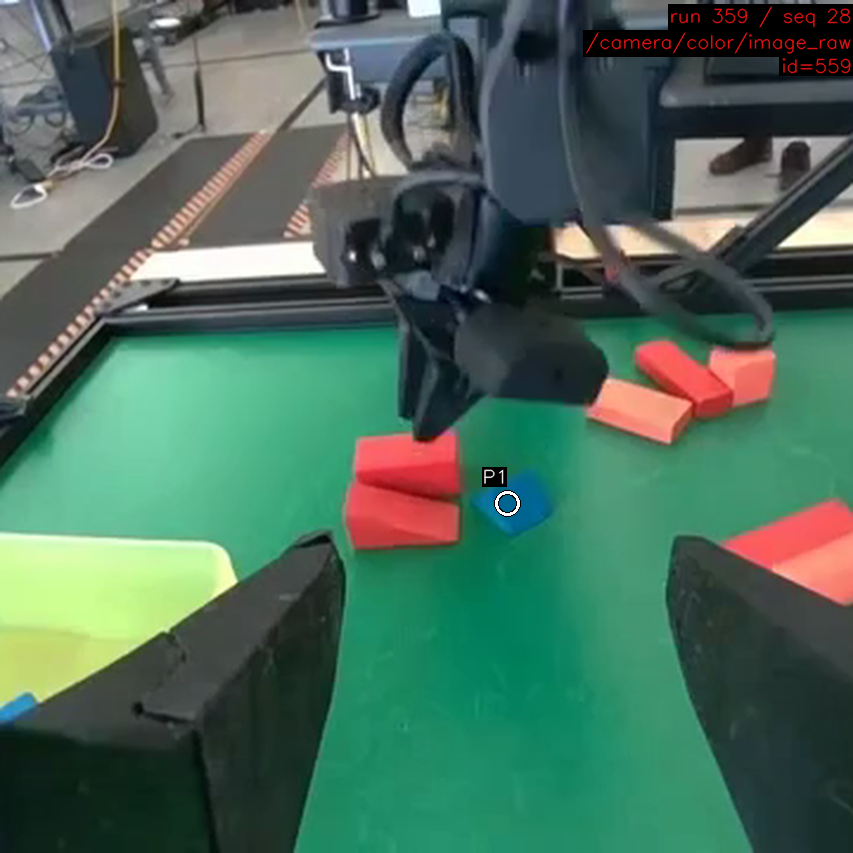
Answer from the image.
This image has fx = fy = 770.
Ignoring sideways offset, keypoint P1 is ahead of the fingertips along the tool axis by 30.4 cm.
